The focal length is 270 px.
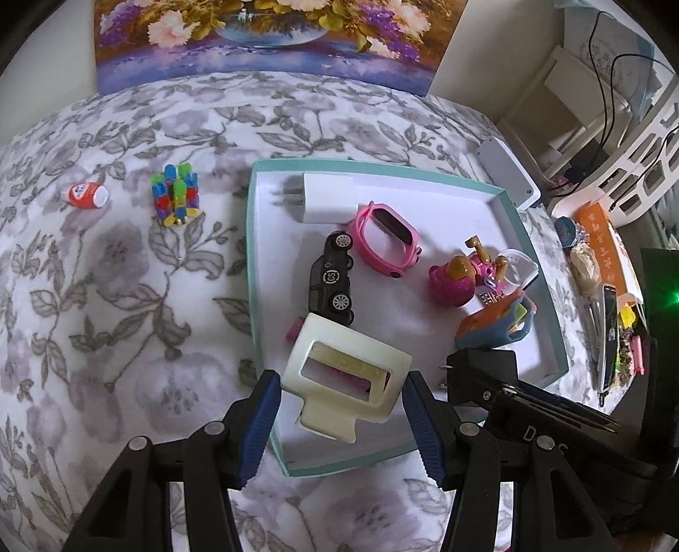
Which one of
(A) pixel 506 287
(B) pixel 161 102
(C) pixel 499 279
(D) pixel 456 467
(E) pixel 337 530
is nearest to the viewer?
(D) pixel 456 467

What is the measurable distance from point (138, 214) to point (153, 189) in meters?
0.052

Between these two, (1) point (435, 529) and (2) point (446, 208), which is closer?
(1) point (435, 529)

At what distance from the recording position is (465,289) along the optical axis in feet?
0.622

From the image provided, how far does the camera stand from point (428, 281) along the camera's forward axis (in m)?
0.226

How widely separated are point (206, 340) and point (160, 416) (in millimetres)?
65

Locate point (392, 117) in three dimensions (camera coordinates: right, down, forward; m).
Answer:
(0.070, -0.214, 0.318)

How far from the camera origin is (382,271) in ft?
0.697

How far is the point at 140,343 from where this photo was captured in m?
0.151

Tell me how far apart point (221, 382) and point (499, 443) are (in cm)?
16.1

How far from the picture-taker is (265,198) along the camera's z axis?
222 mm

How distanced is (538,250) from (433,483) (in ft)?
1.055

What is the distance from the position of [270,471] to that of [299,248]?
0.163 metres

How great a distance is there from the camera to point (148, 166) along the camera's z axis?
0.210m

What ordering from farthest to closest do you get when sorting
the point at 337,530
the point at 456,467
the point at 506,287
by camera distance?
1. the point at 506,287
2. the point at 337,530
3. the point at 456,467

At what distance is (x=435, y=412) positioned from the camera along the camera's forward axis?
79 mm

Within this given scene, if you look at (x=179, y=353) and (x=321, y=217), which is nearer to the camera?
(x=179, y=353)

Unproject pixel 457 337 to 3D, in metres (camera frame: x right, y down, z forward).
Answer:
(0.098, 0.049, 0.205)

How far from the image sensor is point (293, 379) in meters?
0.105

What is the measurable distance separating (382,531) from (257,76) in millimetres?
545

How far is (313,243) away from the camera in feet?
0.702

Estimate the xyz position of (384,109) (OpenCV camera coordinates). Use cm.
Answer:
(6.0, -22.9, 31.9)

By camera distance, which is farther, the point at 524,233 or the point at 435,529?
the point at 524,233
